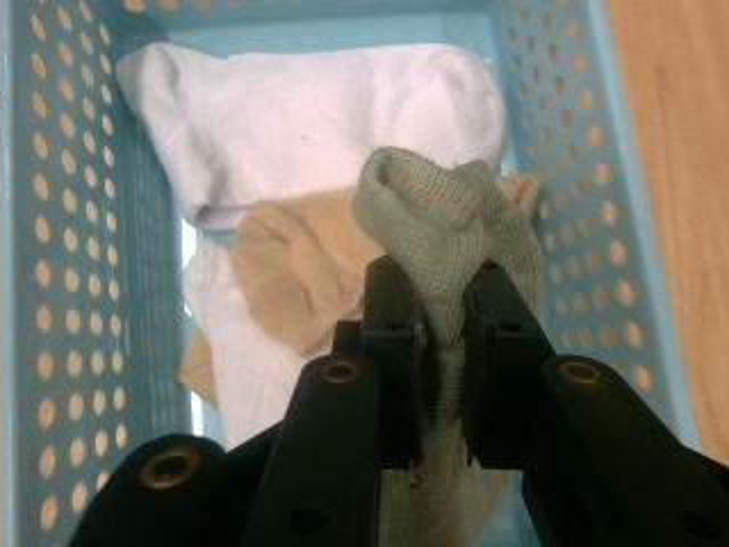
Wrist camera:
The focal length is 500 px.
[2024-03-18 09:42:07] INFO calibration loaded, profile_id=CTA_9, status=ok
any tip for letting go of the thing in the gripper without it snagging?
open the jaws fully, then lift slowly
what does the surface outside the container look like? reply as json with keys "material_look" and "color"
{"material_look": "wood grain", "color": "light brown"}
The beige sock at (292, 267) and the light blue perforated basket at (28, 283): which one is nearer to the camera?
the light blue perforated basket
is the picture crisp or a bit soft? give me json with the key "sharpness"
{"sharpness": "a bit soft"}
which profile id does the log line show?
the log line shows profile id CTA_9.
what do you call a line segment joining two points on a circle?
it's called a chord.
